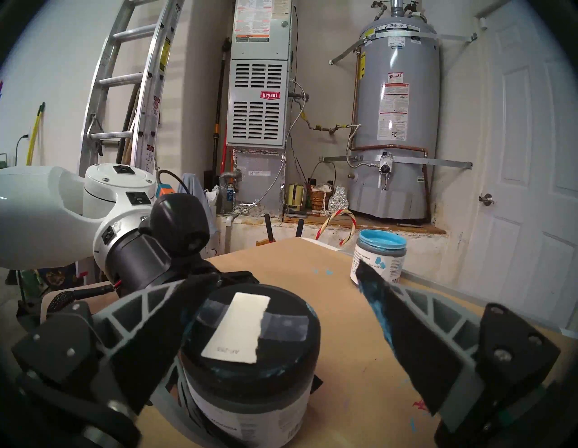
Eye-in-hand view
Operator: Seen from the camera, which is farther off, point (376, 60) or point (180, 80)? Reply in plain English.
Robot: Looking at point (376, 60) and point (180, 80), the one further back is point (376, 60).
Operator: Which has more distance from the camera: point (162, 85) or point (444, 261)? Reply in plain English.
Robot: Of point (444, 261) and point (162, 85), the more distant from the viewpoint is point (444, 261).
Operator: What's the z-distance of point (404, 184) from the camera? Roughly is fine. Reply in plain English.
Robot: From the lens, point (404, 184) is about 5 feet away.
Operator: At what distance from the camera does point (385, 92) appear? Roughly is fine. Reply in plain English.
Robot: From the look of it, point (385, 92) is 4 feet from the camera.
